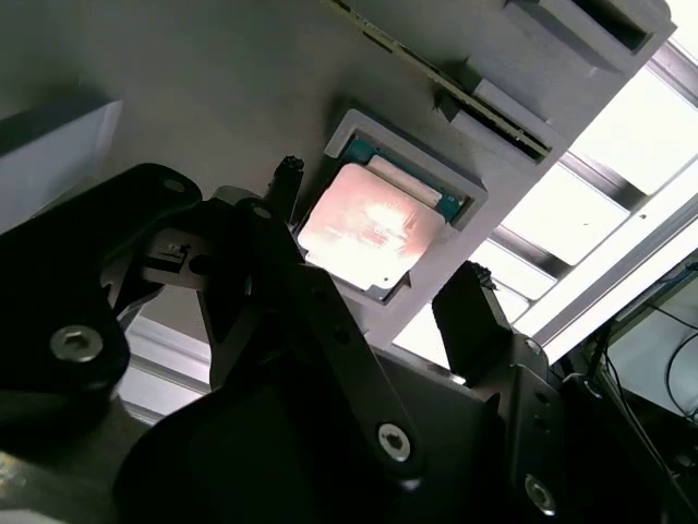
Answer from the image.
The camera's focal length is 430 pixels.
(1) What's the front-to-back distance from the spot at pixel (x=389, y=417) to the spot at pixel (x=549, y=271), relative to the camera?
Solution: 4.9 in.
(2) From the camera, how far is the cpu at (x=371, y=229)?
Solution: 6.1 in.
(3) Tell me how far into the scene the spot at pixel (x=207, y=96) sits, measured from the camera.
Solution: 5.8 in.
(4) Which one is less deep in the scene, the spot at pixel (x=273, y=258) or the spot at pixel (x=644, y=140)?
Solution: The spot at pixel (x=273, y=258).
